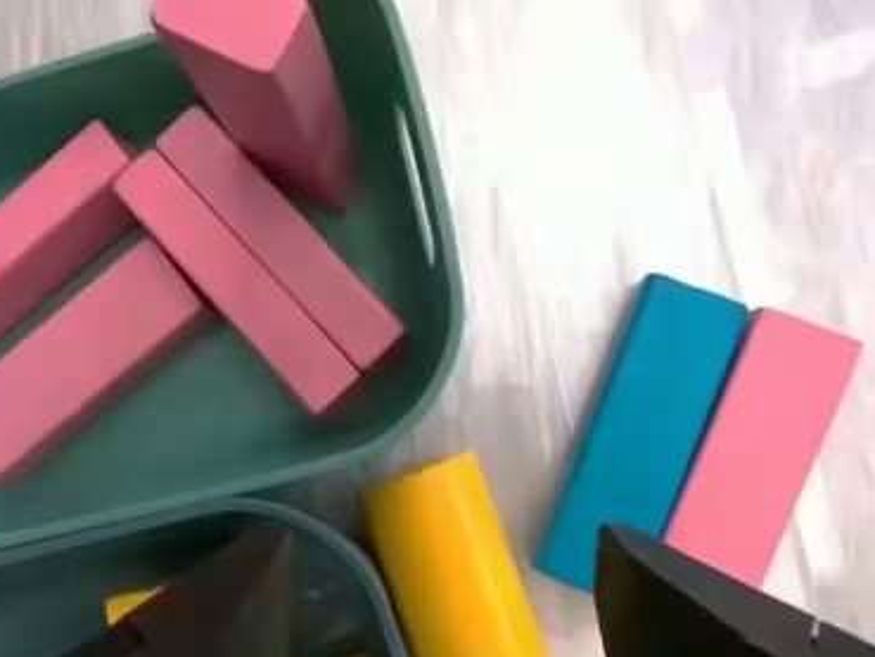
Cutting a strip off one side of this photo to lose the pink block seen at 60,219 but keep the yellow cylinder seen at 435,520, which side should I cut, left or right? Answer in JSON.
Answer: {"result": "left"}
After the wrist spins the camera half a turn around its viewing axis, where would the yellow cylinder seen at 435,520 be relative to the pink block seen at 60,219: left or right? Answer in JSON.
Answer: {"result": "left"}
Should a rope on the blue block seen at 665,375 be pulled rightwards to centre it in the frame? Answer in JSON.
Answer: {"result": "no"}
